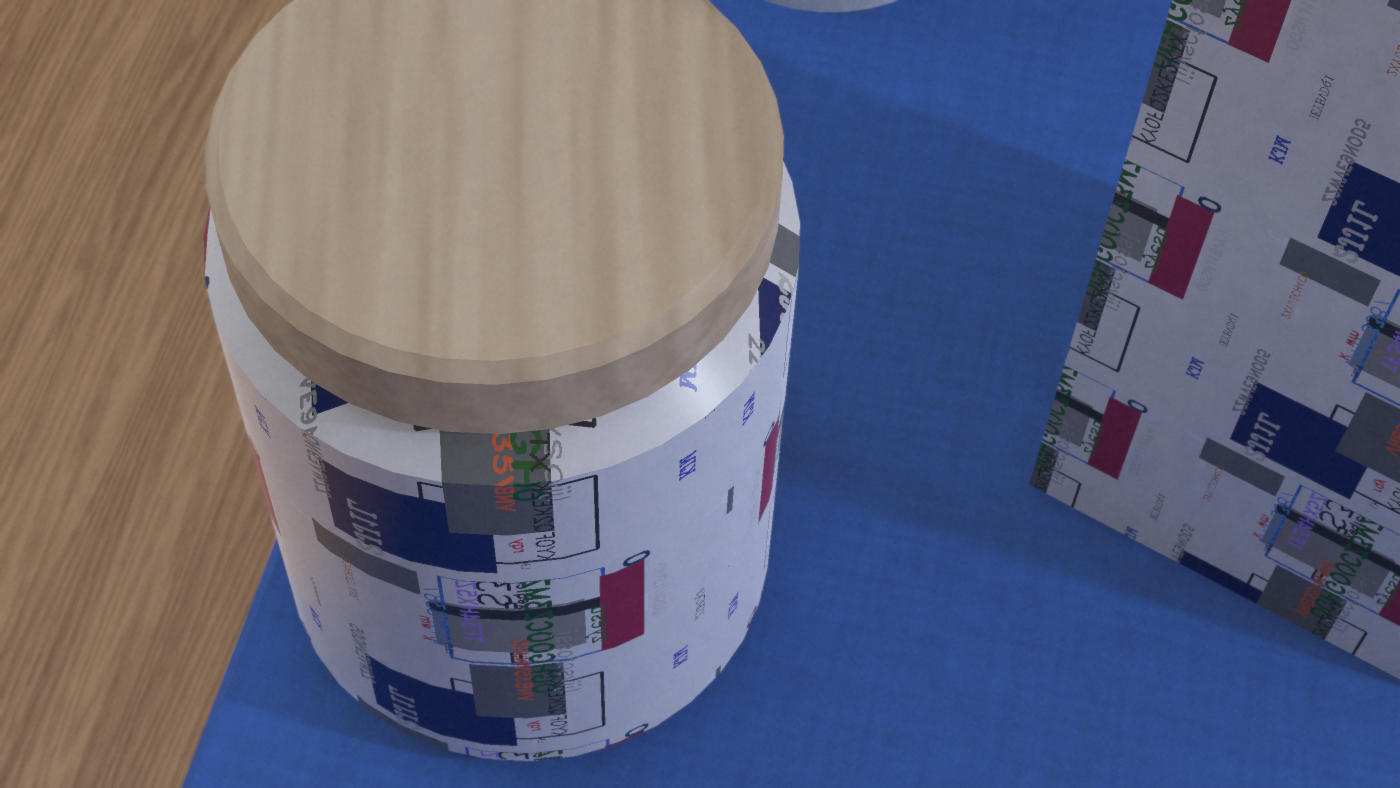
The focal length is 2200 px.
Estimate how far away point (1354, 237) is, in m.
0.29
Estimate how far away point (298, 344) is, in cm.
26.3
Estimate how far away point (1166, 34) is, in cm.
28.0
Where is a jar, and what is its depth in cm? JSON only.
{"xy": [509, 350], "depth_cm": 25.7}
